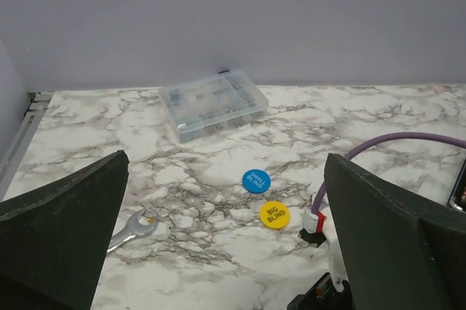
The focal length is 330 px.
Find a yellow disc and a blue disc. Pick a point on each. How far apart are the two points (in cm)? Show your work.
Yellow disc: at (274, 211), depth ≈ 53.8 cm
Blue disc: at (255, 180), depth ≈ 58.3 cm
Difference in the image plane ≈ 5.1 cm
Depth difference = 58.3 - 53.8 = 4.5 cm
Total distance = √(difference in the image plane² + depth difference²) = √(5.1² + 4.5²) = 6.8 cm
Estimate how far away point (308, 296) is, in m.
0.314
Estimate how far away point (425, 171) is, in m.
0.627
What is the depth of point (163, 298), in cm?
43.4
